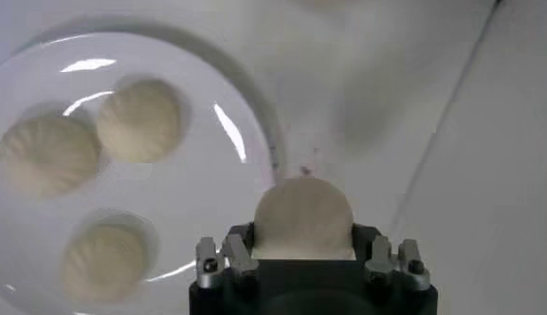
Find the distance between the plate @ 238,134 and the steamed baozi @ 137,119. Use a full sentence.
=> The distance of the plate @ 238,134 from the steamed baozi @ 137,119 is about 10.6 centimetres.
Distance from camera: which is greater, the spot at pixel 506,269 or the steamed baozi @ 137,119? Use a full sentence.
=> Depth comparison of the spot at pixel 506,269 and the steamed baozi @ 137,119: the farther is the spot at pixel 506,269.
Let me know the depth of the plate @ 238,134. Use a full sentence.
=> From the lens, the plate @ 238,134 is about 36.0 centimetres away.
